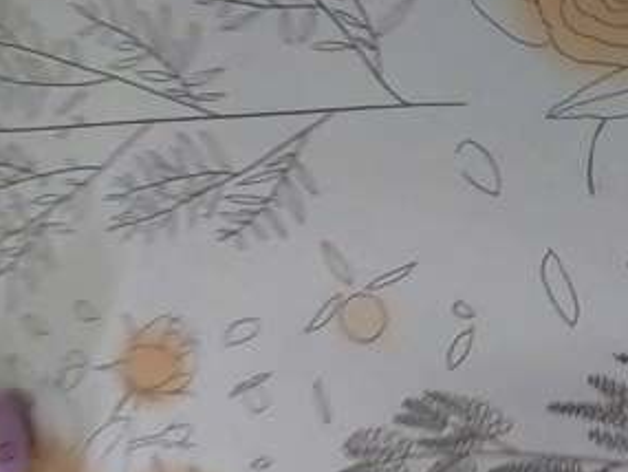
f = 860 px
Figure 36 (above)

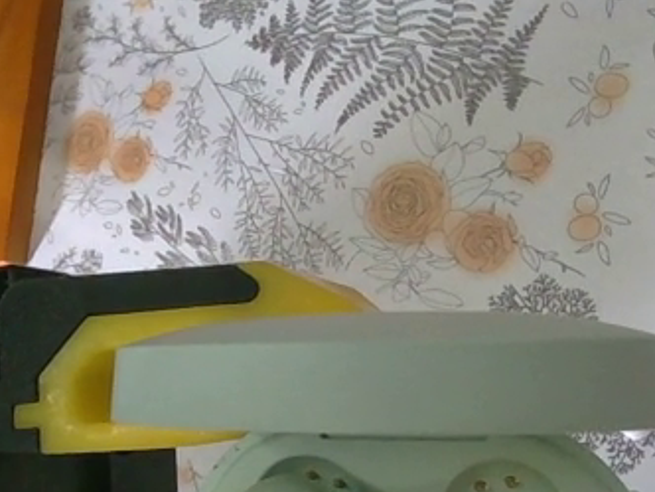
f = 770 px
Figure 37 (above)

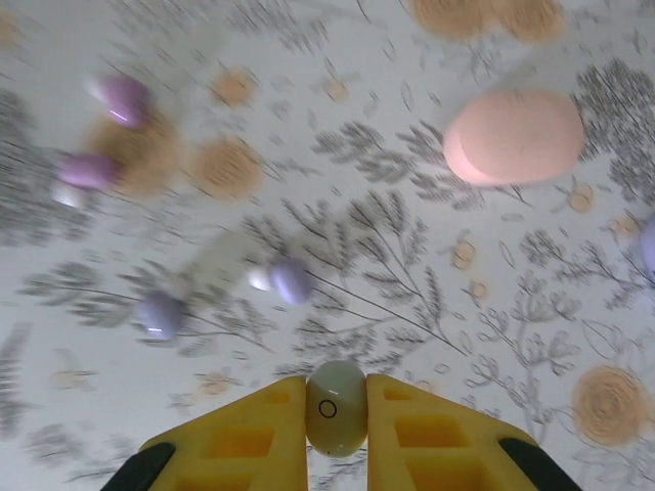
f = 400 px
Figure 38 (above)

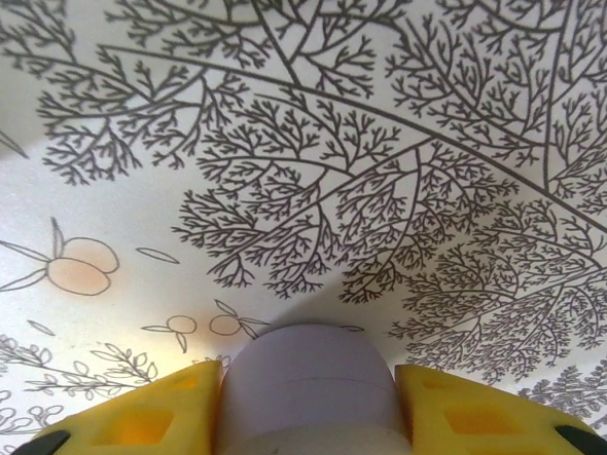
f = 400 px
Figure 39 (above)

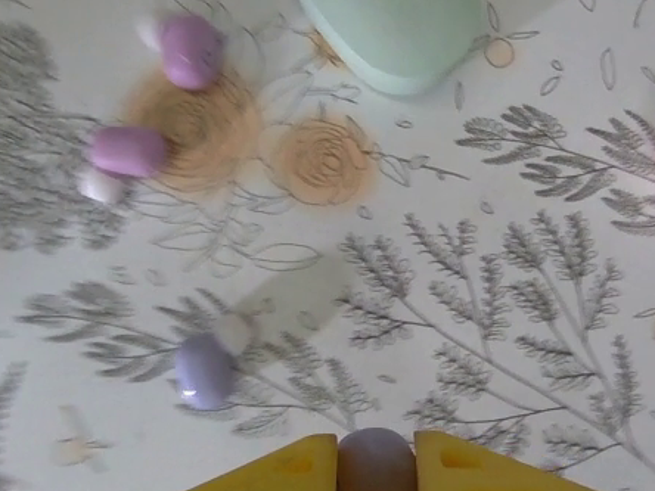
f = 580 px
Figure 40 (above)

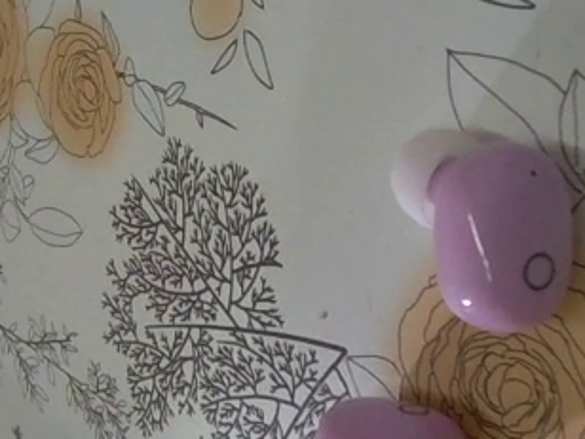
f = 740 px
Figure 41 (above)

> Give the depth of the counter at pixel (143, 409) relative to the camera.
150 mm.
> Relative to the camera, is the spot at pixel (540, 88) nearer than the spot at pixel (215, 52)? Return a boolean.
True
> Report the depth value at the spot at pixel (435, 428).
92 mm.
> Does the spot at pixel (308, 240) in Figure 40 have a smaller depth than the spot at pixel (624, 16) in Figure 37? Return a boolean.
True
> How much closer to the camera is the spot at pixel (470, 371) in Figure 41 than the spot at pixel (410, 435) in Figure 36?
66 mm.
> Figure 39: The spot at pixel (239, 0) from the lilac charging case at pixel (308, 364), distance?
60 mm.
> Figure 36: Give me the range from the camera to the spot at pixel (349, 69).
167 mm.
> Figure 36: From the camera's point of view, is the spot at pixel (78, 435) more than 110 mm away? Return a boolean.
True
